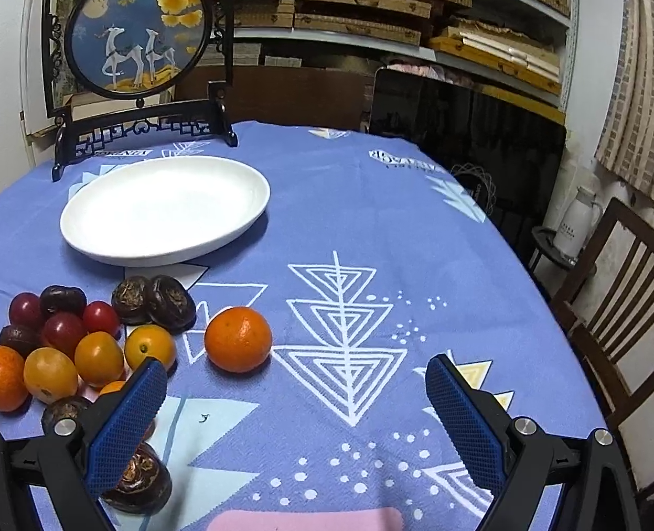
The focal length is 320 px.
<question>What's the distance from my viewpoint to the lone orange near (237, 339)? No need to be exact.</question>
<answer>190 mm</answer>
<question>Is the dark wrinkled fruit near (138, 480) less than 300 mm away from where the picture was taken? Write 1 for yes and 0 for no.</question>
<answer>1</answer>
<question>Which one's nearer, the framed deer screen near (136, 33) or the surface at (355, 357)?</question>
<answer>the surface at (355, 357)</answer>
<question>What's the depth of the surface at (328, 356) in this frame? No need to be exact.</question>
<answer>228 mm</answer>
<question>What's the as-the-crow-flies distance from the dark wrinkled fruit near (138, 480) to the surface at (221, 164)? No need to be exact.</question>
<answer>408 mm</answer>
